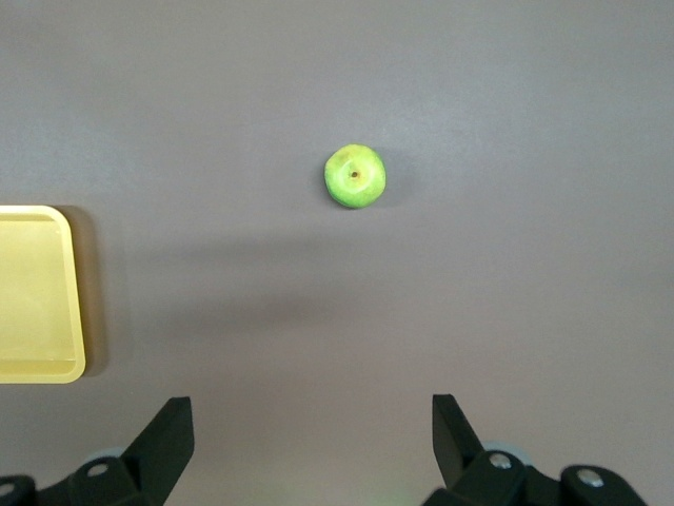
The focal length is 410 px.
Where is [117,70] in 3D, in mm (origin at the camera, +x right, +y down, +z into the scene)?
(-303, -252, 551)

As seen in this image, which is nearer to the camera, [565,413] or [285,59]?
[285,59]

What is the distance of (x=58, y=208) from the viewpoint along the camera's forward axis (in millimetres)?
585

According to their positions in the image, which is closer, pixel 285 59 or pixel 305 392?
pixel 285 59

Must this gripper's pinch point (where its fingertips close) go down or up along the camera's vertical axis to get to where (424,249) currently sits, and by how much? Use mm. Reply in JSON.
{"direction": "up", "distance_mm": 67}

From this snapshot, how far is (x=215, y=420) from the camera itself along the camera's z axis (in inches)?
25.20

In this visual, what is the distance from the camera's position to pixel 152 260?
0.60 meters

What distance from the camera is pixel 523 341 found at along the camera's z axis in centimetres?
60.5

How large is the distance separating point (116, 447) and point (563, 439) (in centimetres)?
71.2

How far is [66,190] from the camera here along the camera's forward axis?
58.1 centimetres

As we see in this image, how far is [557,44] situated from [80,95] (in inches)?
25.52

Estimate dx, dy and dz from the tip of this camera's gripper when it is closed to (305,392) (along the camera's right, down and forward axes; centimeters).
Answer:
(-4.1, 15.3, 46.4)

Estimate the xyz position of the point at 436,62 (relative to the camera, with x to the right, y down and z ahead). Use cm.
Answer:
(12.9, -25.6, 54.0)

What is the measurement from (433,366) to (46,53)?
2.300ft

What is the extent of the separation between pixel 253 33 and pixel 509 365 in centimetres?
59.7

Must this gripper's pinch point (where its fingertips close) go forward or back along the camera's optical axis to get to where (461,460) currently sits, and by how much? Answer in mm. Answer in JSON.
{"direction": "back", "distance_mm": 50}

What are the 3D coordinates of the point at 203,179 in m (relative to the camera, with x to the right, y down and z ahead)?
(-0.192, -0.106, 0.575)

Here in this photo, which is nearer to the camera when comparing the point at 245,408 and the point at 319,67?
the point at 319,67

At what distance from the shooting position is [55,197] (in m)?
0.58

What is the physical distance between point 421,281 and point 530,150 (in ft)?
0.77

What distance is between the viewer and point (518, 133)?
21.78 inches

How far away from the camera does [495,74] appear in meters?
0.54

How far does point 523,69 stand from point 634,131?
0.17 m

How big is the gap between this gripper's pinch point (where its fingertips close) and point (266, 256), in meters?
0.44

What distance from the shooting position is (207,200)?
579 millimetres
